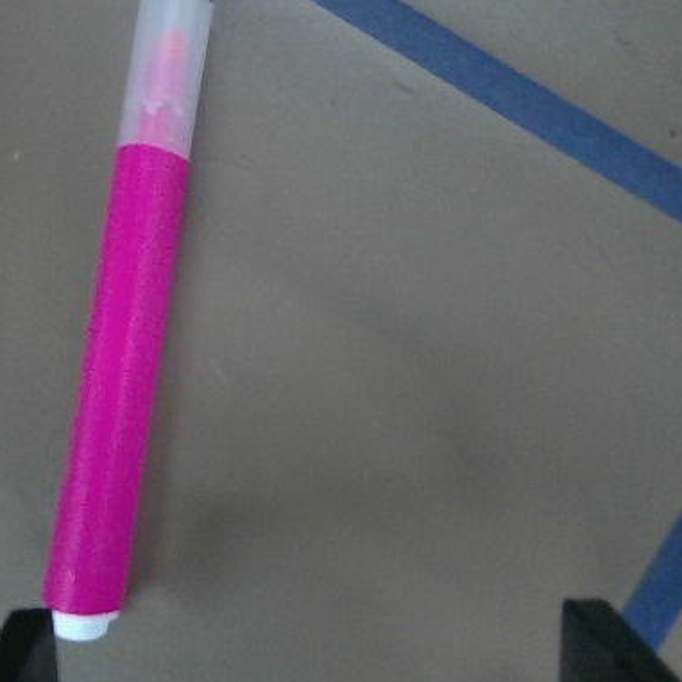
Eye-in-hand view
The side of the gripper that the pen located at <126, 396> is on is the left.
